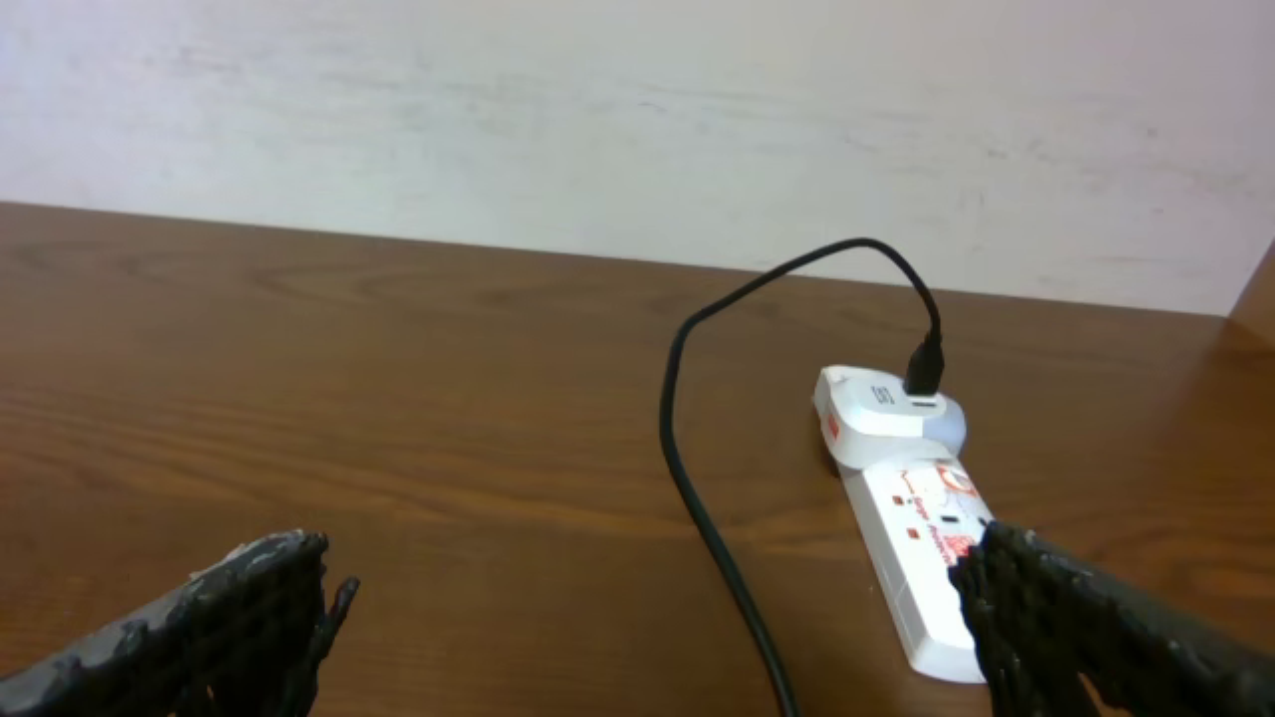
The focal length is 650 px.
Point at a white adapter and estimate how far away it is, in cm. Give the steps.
Position in the image: (891, 431)
Edge pixels: (864, 539), (978, 496)
Apparent size = sqrt((978 - 864)^2 + (539 - 496)^2) = 122 px
Actual size ≈ 6.2 cm
Distance from the camera = focal length * actual size / apparent size = 650 * 6.2 / 122 = 33.0 cm
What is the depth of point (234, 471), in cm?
33.4
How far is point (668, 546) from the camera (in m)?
0.315
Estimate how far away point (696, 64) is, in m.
0.518
